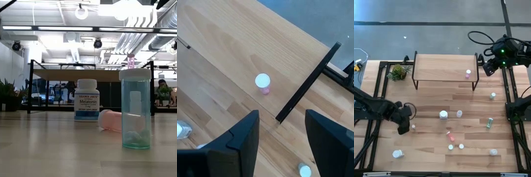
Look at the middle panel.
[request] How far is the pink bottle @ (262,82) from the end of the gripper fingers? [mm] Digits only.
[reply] 176
